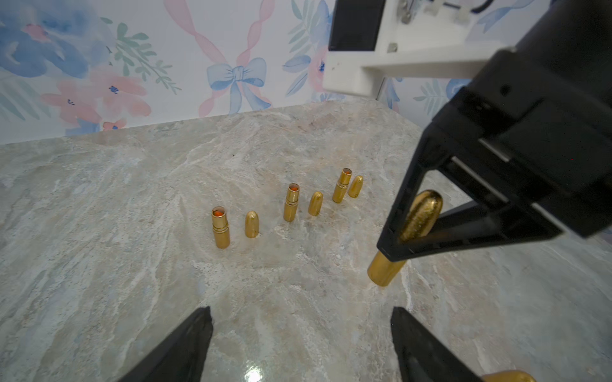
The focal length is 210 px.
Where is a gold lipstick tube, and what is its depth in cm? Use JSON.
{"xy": [345, 175], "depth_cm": 34.3}
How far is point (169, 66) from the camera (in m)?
0.421
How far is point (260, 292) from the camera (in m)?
0.253
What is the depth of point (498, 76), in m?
0.072
